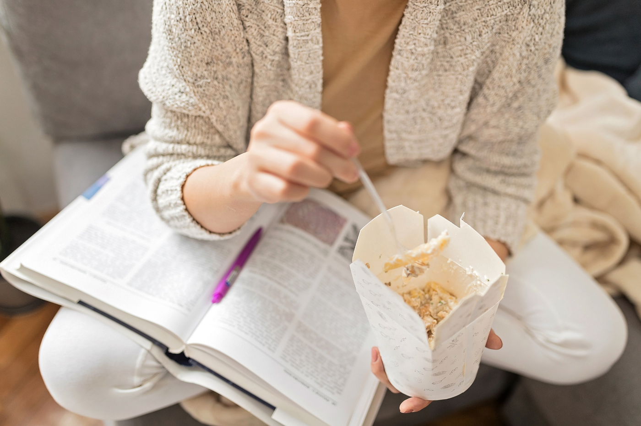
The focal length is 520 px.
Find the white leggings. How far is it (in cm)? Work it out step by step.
Pixel: (524, 323)
Edge pixels: (44, 376), (618, 314)
Span in the image = sqrt((618 - 44)^2 + (376 - 314)^2) = 577 px
True span ≈ 68.1 cm
Distance = focal length * true span / span in the image = 520 * 68.1 / 577 = 61.4 cm
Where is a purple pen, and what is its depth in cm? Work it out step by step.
Pixel: (236, 267)
Edge pixels: (213, 302), (261, 227)
Span in the image = sqrt((261 - 213)^2 + (302 - 227)^2) = 89 px
True span ≈ 9.9 cm
Distance = focal length * true span / span in the image = 520 * 9.9 / 89 = 57.8 cm
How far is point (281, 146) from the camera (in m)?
0.352
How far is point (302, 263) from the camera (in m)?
0.594
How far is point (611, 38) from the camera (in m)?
0.796
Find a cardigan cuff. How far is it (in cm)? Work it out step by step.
Pixel: (176, 203)
Edge pixels: (165, 170), (202, 239)
Span in the image = sqrt((202 - 165)^2 + (239 - 170)^2) = 78 px
True span ≈ 7.9 cm
Distance = focal length * true span / span in the image = 520 * 7.9 / 78 = 52.7 cm
